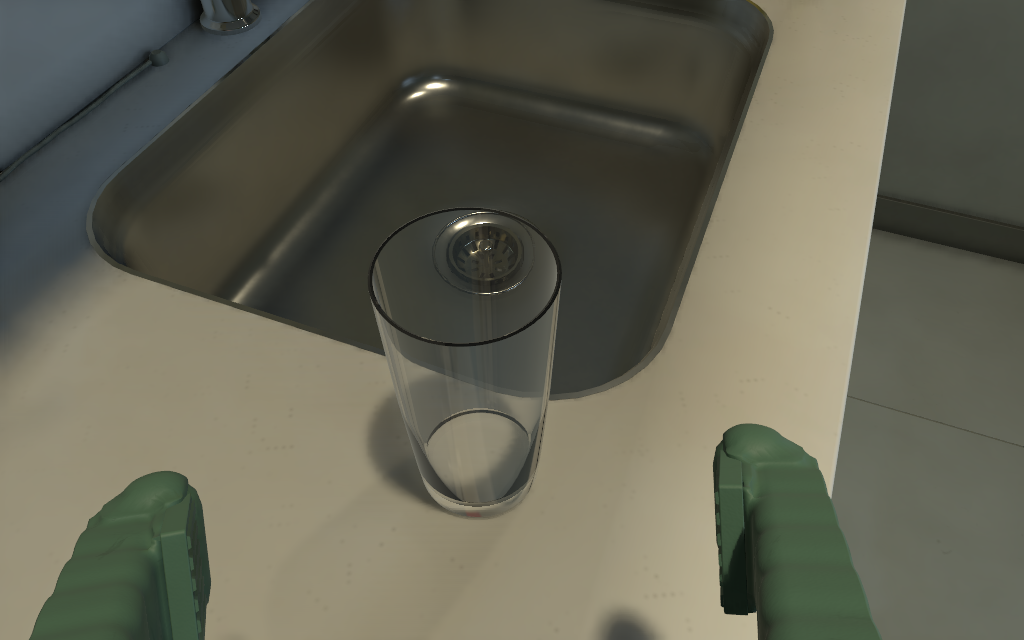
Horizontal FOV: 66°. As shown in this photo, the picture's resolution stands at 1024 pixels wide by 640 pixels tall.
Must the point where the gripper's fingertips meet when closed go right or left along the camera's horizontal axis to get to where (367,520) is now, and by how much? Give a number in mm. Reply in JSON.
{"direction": "left", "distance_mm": 59}

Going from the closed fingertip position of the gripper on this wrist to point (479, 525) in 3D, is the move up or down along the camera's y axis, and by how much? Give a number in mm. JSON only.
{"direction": "down", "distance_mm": 47}

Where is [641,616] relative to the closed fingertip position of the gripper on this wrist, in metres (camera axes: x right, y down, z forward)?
(0.074, 0.081, 0.139)

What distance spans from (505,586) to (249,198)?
1.569 ft

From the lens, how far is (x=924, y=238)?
1814 millimetres

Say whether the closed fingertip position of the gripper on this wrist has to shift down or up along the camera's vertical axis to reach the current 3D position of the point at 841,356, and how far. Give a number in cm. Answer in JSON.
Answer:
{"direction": "up", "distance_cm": 3.4}

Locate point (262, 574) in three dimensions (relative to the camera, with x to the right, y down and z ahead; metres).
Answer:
(-0.120, 0.122, 0.380)

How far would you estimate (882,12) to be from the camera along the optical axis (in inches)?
28.46

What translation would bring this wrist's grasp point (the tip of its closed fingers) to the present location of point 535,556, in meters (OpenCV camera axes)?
(0.025, 0.059, 0.158)

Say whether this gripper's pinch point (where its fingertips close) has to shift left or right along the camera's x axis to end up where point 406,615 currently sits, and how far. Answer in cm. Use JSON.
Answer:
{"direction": "left", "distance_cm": 3.5}

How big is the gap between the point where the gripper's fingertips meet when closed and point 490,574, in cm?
16.6

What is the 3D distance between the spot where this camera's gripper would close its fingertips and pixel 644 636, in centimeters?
17.6

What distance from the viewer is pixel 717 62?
78.8cm

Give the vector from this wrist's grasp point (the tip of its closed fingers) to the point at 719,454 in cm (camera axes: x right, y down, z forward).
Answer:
(7.0, -2.0, -1.3)

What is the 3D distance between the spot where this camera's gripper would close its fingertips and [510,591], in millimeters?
165

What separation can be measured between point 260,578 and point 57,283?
260 mm

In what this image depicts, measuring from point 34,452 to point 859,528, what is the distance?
1295 millimetres

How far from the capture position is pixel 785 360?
462 millimetres

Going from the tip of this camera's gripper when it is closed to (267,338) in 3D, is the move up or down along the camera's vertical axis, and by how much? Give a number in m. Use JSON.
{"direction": "up", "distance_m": 0.045}

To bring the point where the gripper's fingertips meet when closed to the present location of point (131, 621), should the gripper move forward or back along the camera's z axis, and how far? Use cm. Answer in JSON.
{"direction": "back", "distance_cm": 7.7}
